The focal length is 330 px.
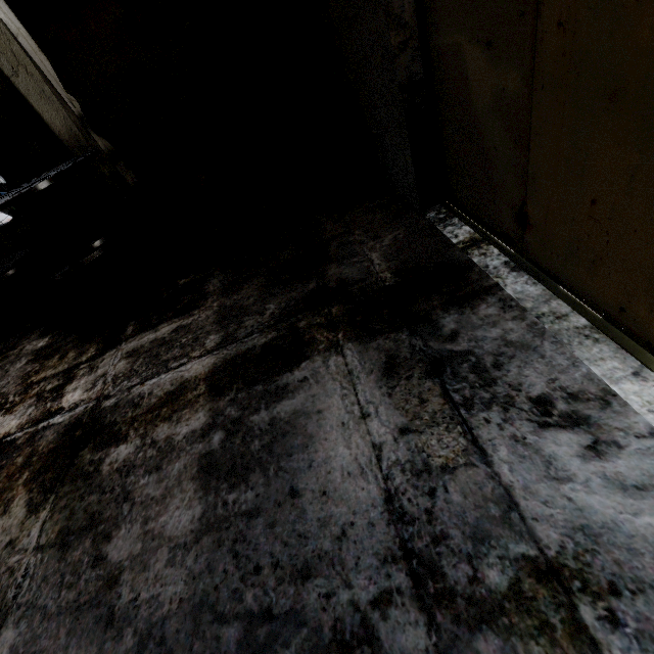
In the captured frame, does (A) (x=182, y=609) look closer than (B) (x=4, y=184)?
Yes

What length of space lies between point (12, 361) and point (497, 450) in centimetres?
666

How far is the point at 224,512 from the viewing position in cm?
216

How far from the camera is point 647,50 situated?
1.31m

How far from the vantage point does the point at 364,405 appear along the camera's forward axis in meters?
2.35

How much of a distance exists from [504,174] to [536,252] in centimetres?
66

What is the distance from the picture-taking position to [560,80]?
174 cm

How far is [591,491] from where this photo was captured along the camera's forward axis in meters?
1.58

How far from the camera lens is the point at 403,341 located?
262 centimetres

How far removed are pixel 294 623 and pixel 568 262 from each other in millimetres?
2715

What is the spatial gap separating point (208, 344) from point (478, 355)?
104 inches

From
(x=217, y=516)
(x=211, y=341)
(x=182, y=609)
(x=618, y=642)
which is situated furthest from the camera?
(x=211, y=341)

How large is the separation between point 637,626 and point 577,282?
1.83m

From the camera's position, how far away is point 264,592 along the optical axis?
5.82 feet

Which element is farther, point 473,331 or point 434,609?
point 473,331

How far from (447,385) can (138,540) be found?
93.1 inches

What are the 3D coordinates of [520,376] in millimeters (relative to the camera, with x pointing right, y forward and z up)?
(1238, 2090, -317)

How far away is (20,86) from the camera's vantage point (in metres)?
4.80

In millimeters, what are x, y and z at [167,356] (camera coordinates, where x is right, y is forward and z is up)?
(-1793, 3666, -327)

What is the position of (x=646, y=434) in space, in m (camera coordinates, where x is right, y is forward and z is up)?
(1.62, 1.66, -0.55)

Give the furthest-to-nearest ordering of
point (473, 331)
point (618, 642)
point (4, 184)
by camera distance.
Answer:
point (4, 184)
point (473, 331)
point (618, 642)

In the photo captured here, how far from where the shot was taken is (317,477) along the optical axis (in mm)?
2104

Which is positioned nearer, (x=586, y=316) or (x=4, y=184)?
(x=586, y=316)
